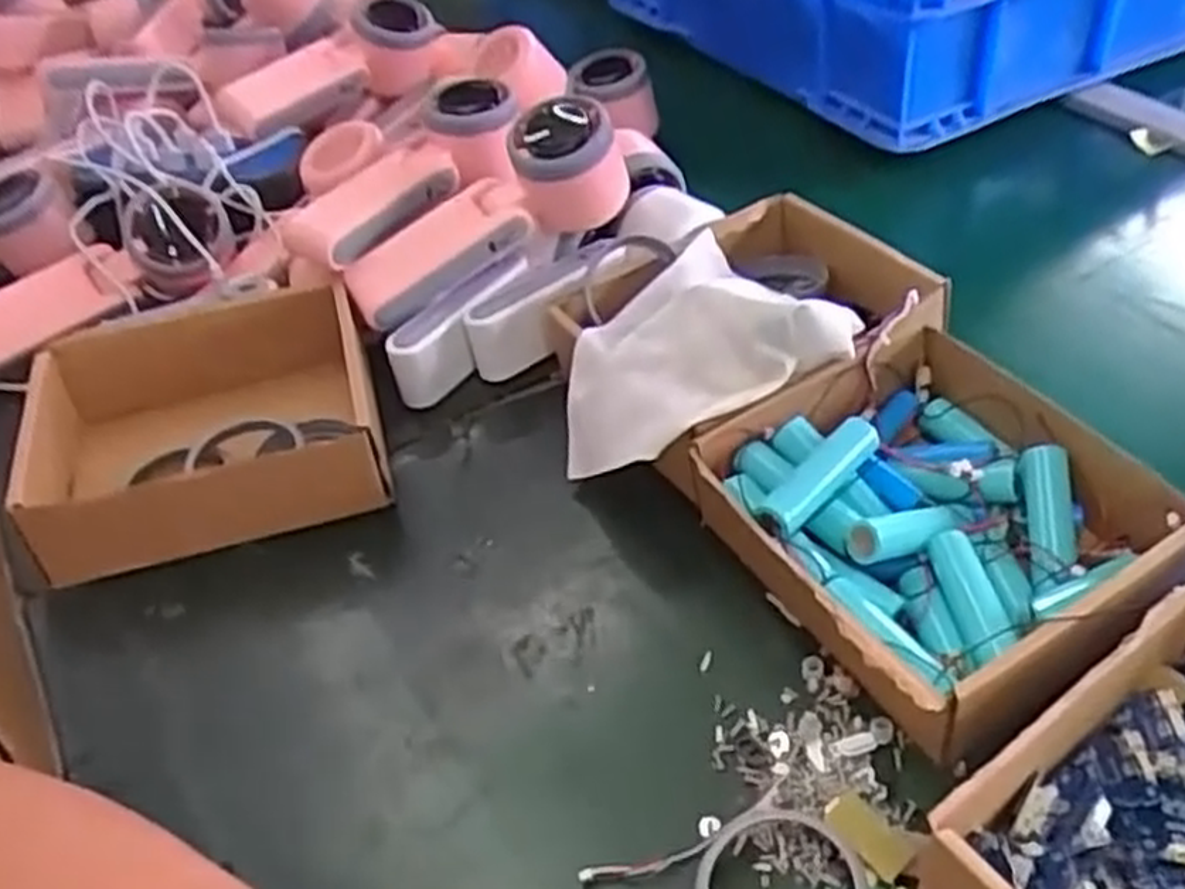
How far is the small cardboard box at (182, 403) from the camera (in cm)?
53.2
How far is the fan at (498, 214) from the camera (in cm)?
57.6
